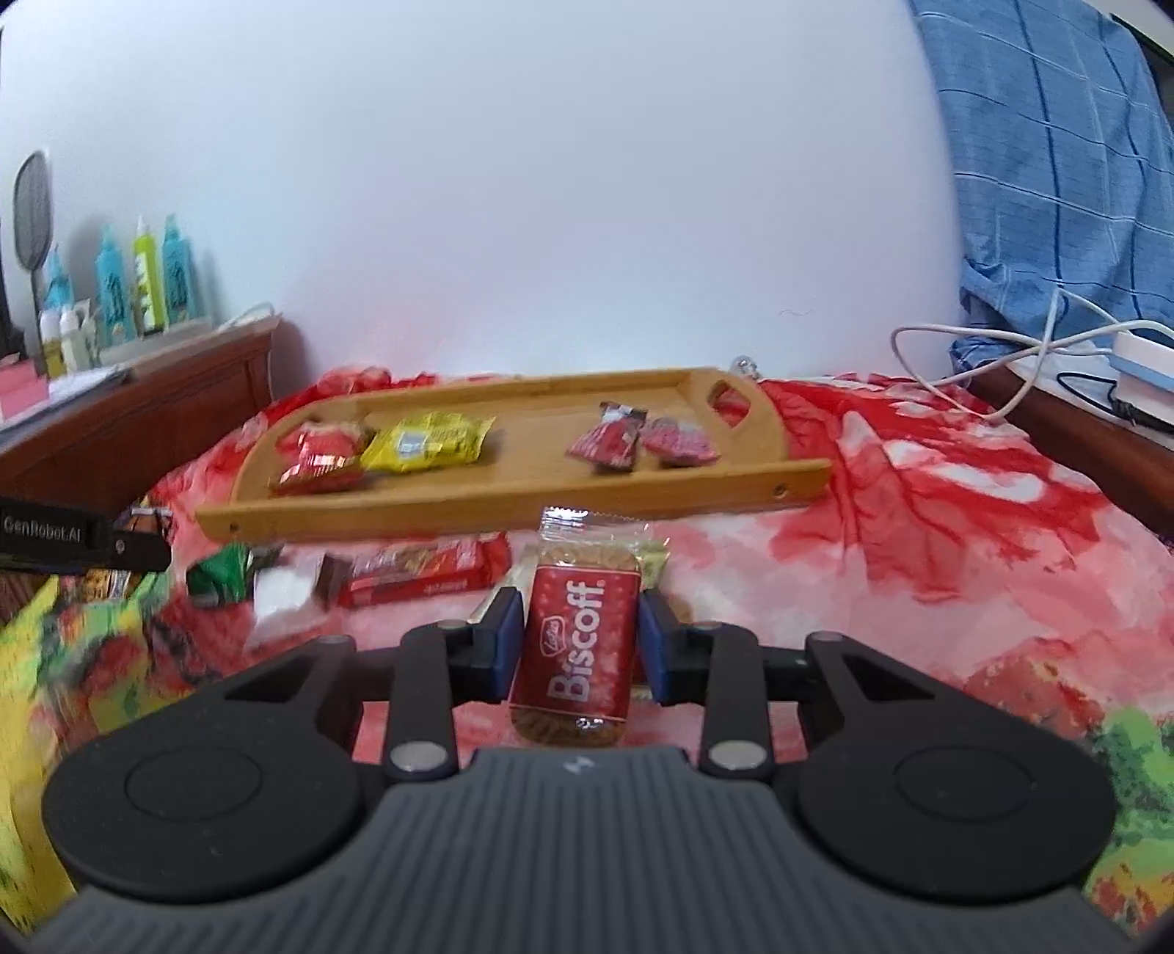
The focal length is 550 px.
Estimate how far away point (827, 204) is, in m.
0.574
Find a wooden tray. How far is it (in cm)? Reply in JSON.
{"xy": [536, 442], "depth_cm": 39.6}
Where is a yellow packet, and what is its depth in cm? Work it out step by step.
Pixel: (442, 439)
Opposite edges: (364, 450), (487, 432)
Span in the image = sqrt((487 - 364)^2 + (450 - 432)^2) = 124 px
Actual span: about 8.6 cm
Distance = focal length * actual span / span in the image = 550 * 8.6 / 124 = 38.1 cm
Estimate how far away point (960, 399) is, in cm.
51.3
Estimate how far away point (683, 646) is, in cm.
9.8
